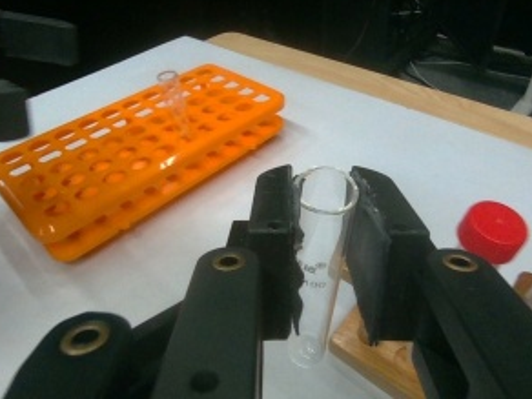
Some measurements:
Operator: Give an estimate of the overall length of the orange rack located at (101, 170). A rough figure will do.
Robot: The physical length of the orange rack located at (101, 170) comes to roughly 240 mm.
Operator: what depth is the orange rack located at (101, 170) at
A rough figure will do.
Robot: The orange rack located at (101, 170) lies at roughly 308 mm from the camera.
